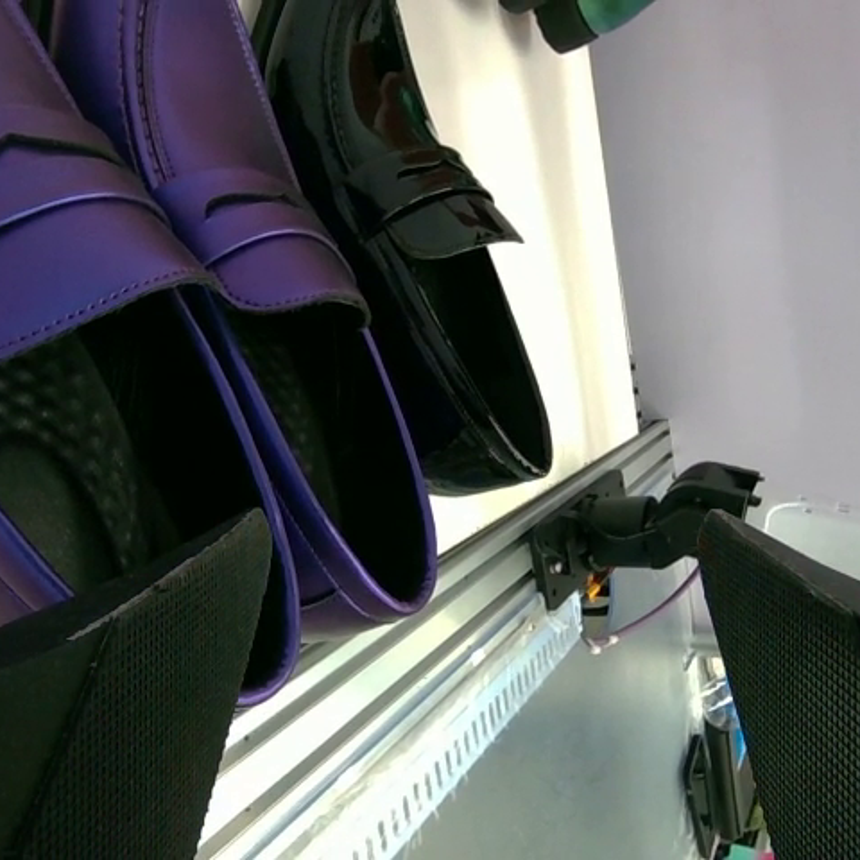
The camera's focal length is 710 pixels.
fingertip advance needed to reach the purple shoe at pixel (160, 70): 6.3 inches
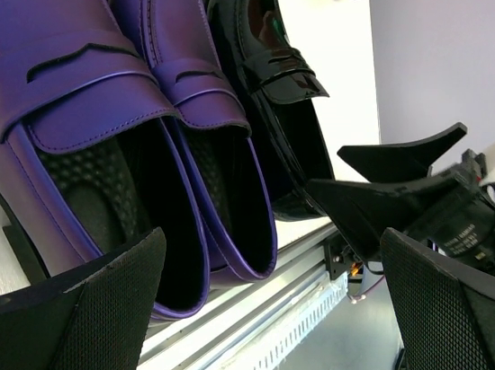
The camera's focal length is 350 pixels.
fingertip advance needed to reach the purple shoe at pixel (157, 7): 6.7 inches
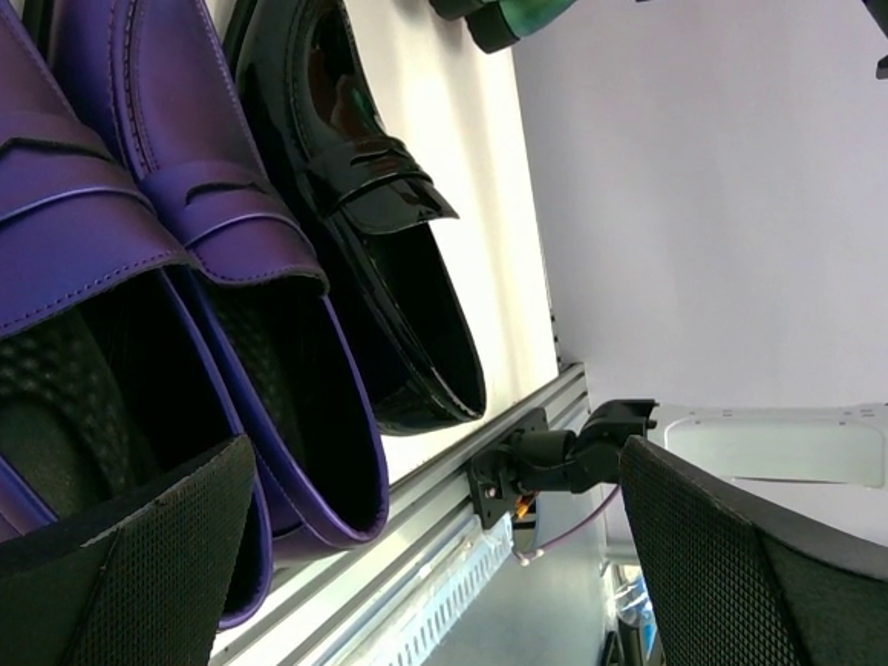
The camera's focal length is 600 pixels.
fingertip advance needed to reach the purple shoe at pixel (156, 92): 5.9 inches
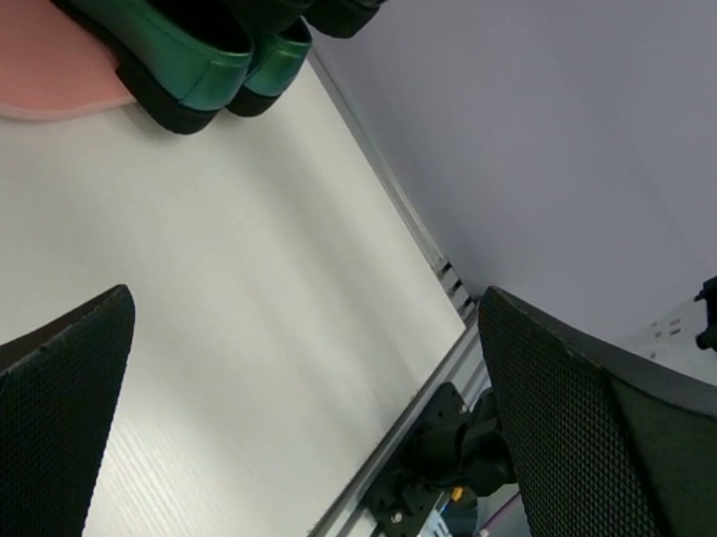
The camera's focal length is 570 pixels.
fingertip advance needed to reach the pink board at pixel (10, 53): 12.4 inches
